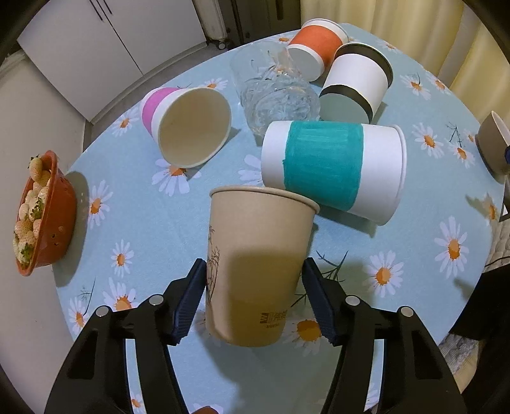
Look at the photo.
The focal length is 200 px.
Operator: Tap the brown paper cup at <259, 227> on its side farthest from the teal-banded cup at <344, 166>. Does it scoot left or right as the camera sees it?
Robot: Right.
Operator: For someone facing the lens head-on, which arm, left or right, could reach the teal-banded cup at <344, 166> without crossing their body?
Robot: Left.
